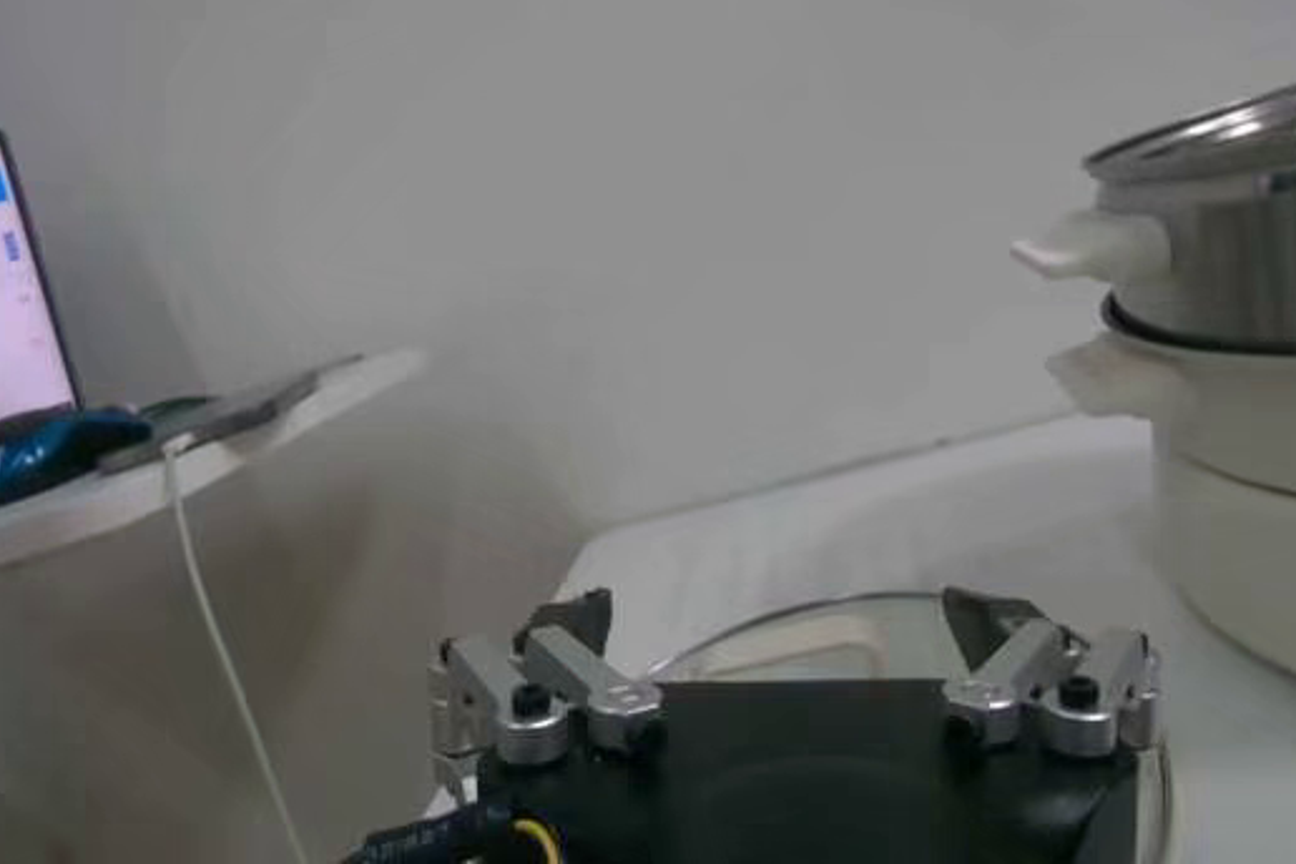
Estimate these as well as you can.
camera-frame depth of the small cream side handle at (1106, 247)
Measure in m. about 0.325 meters
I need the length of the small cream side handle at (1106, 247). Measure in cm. about 6.0 centimeters
